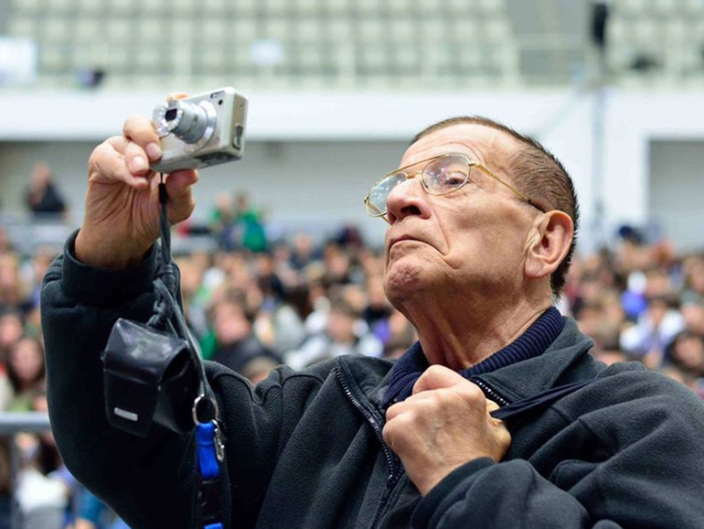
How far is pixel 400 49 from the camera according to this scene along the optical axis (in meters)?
17.7

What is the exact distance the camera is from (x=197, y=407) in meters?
1.82

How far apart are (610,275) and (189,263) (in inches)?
138

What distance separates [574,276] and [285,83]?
8110 millimetres

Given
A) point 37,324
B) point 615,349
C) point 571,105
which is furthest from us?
point 571,105

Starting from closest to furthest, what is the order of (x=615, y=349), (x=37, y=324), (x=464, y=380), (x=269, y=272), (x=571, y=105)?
(x=464, y=380), (x=615, y=349), (x=37, y=324), (x=269, y=272), (x=571, y=105)

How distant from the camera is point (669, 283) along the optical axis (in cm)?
930

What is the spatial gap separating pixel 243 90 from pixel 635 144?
5.55 metres

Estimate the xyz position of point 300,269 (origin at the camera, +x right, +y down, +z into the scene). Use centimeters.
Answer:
(-50, 5, 1151)

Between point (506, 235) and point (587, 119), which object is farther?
point (587, 119)

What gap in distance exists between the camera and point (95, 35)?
18.1m

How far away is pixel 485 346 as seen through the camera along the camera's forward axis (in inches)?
83.1

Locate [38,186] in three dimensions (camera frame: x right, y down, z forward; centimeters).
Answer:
(-368, -92, 1398)

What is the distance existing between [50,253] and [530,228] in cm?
990

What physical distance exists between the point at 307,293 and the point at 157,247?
260 inches

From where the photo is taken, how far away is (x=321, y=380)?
2178 millimetres

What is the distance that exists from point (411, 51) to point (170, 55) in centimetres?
358

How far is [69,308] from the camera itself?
1916mm

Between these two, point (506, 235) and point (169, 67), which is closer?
point (506, 235)

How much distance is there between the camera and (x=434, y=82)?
16.8 meters

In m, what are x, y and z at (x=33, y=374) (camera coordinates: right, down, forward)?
(-1.61, 0.56, 6.02)

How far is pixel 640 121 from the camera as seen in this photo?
53.7 feet
